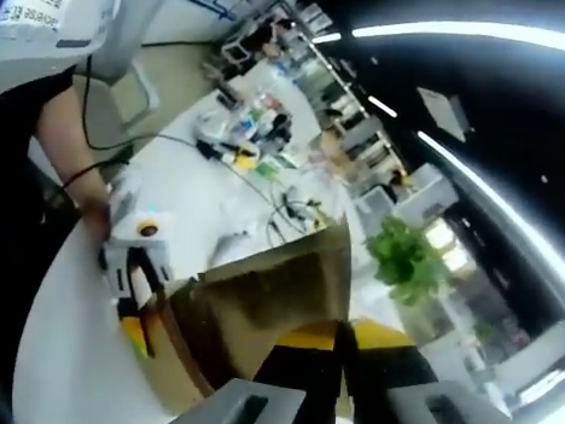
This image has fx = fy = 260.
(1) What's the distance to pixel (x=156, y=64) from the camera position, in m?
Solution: About 2.572 m.
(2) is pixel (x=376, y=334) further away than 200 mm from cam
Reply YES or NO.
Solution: NO
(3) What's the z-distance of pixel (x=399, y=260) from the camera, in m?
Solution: I'd say 0.788 m.
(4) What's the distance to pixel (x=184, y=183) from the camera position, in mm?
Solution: I'd estimate 552 mm.
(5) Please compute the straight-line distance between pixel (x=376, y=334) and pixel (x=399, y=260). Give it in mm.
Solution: 781 mm
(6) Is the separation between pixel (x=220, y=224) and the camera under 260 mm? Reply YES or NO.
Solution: NO
